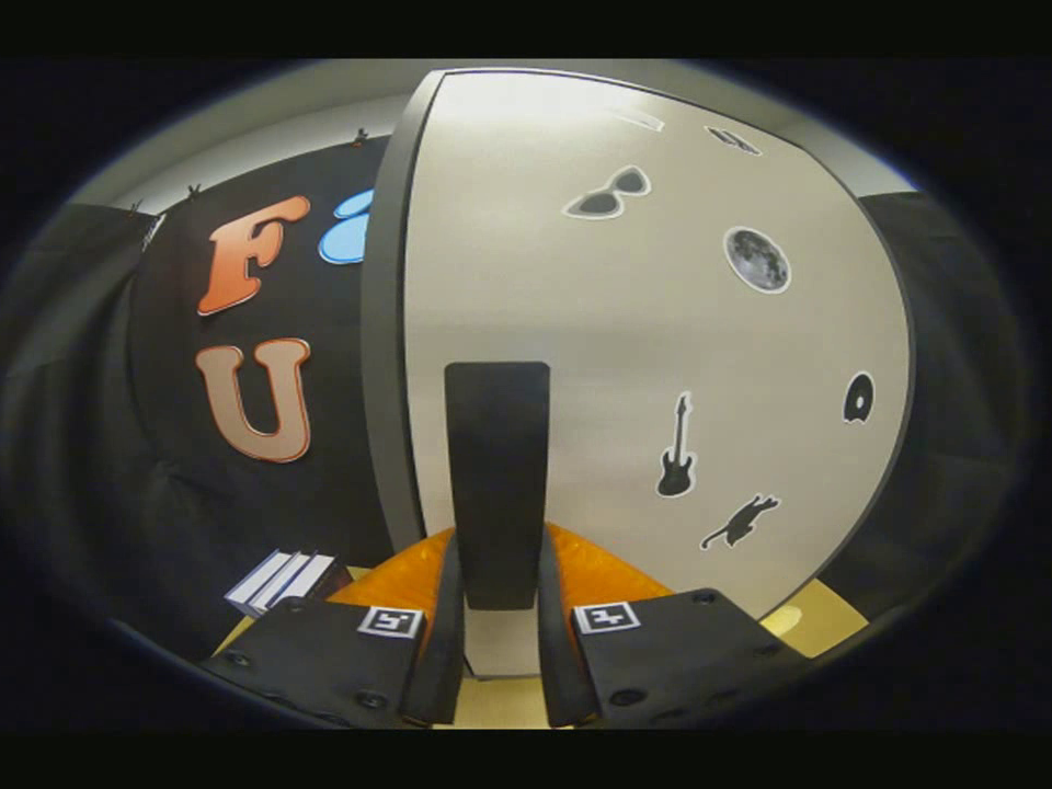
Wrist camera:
Teleop here, how wide is the black vertical handle near [496, 390] so I can set the jaws in mm? Just about 31 millimetres.
What is the distance between the camera and the black vertical handle near [496, 390] in mm? Roughly 107 millimetres from the viewpoint.
